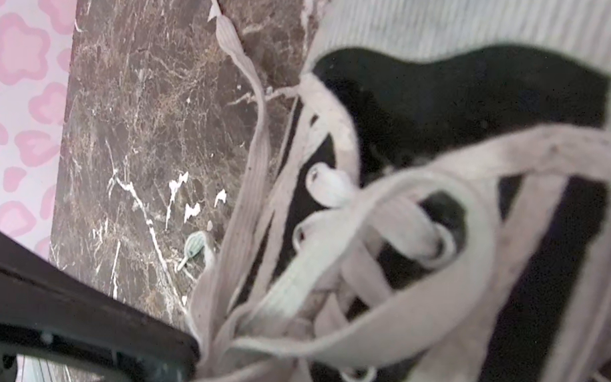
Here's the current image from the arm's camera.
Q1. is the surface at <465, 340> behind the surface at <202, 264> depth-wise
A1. no

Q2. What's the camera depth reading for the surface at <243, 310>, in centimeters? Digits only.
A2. 10.8

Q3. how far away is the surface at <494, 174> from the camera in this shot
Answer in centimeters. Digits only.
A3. 8.8

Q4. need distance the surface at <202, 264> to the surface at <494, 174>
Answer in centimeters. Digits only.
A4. 19.3

